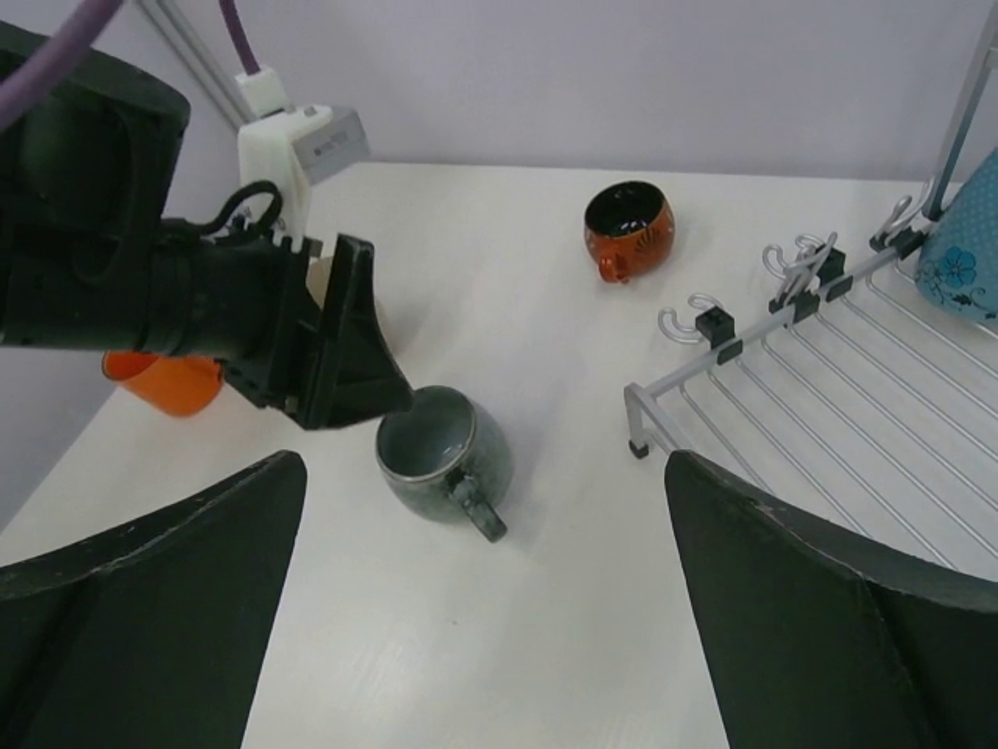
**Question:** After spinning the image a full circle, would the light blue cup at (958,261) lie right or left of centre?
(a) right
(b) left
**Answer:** (a) right

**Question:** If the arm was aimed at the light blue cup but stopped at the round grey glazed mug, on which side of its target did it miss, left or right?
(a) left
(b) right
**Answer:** (a) left

